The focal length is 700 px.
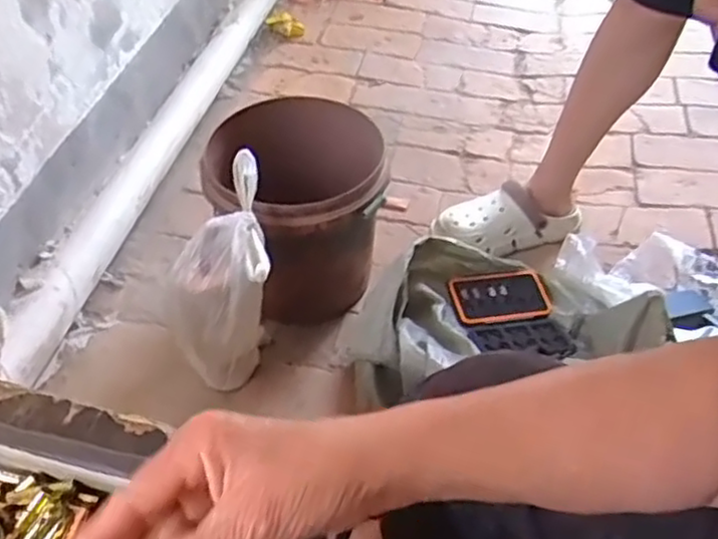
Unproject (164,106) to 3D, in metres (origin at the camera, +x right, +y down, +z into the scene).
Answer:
(-0.376, -0.314, 1.376)

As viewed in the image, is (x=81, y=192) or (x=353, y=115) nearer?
(x=353, y=115)

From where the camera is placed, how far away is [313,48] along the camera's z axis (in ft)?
5.43

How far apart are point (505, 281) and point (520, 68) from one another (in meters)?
0.95

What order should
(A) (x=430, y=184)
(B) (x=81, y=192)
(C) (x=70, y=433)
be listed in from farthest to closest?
1. (A) (x=430, y=184)
2. (B) (x=81, y=192)
3. (C) (x=70, y=433)

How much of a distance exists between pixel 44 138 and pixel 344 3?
97.4 cm

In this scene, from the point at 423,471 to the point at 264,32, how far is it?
149.8 centimetres

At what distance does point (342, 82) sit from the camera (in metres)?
1.58

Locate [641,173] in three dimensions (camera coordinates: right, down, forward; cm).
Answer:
(54.4, -18.6, 134.2)

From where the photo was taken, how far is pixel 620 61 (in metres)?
1.01

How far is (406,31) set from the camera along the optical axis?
1749mm

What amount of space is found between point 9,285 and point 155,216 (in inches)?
11.31

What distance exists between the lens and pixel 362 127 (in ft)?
3.54

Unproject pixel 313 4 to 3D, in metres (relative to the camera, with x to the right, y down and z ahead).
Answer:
(-0.115, -0.680, 1.817)

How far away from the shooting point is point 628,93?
1.05 m

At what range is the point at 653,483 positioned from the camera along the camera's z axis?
1.198ft

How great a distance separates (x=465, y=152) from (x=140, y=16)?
0.66m

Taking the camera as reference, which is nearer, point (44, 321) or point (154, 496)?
point (154, 496)

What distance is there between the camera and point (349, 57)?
164.1 centimetres

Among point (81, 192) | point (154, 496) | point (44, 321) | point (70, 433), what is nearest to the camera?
point (154, 496)

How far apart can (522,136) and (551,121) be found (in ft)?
0.30

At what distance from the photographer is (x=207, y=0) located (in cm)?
152.0

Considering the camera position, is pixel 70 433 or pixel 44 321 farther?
pixel 44 321
